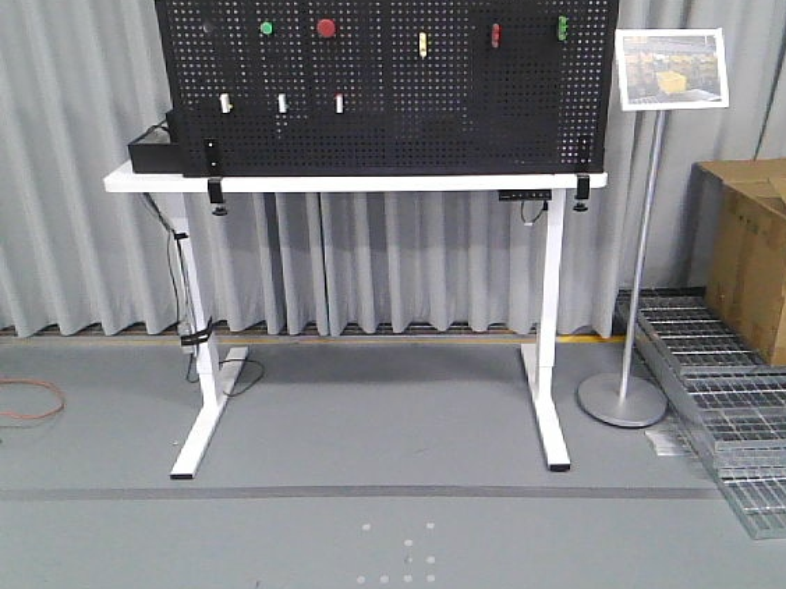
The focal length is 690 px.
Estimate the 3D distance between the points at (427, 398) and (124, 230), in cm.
129.6
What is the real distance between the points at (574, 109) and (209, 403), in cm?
144.5
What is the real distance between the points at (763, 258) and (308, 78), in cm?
139.3
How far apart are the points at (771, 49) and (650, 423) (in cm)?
131.8
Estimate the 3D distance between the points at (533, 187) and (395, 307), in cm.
107.0
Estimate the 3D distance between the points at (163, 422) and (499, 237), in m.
1.289
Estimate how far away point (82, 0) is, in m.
2.152
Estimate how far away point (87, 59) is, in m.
2.261
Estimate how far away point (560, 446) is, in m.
2.005
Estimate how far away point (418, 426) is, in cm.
214.8
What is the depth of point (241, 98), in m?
1.549
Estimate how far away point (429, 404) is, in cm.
218.7
